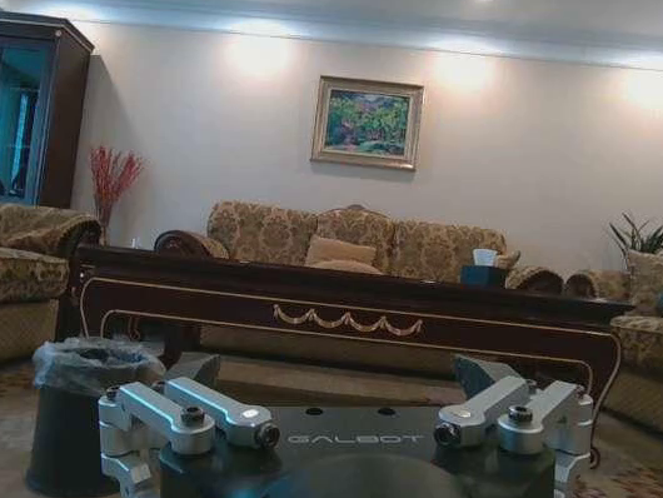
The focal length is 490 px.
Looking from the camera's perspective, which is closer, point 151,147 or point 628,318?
point 628,318

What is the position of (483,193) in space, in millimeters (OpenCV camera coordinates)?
(1155, -421, 3789)

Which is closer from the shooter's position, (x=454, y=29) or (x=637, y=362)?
(x=637, y=362)

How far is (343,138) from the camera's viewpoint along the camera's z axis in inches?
150.27

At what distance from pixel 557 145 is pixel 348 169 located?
63.27 inches

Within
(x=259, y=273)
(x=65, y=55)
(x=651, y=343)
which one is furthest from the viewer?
(x=65, y=55)

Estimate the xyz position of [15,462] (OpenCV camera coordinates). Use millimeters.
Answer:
(-727, 492, 1098)

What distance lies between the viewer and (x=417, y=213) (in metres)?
3.779

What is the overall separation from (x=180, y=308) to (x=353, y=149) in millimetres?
2554

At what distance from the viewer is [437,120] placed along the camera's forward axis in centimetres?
383.4

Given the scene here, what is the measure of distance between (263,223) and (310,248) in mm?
388

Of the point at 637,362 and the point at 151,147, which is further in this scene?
the point at 151,147

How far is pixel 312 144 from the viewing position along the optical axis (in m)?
3.816

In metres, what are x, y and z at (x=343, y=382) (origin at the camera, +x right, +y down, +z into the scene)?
(0.058, 0.652, 2.402)

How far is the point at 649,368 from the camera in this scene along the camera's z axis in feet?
6.363

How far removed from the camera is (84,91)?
12.514 ft

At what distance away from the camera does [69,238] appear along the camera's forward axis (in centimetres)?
217.0

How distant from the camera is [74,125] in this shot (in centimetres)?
371.7

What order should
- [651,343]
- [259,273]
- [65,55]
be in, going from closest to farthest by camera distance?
[259,273] → [651,343] → [65,55]

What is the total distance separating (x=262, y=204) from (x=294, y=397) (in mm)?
2055

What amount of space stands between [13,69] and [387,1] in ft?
9.083

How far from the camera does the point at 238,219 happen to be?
3.457m

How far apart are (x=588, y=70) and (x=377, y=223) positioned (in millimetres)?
2086
